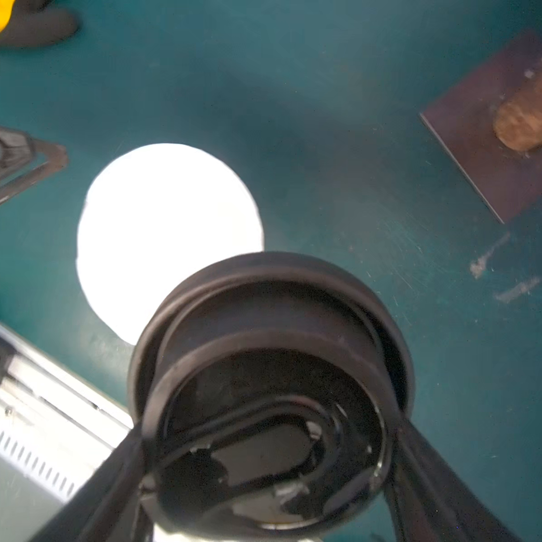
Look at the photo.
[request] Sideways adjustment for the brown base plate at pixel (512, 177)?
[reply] 0.268 metres to the right
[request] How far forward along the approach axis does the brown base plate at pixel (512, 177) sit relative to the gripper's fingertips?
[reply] 0.275 metres
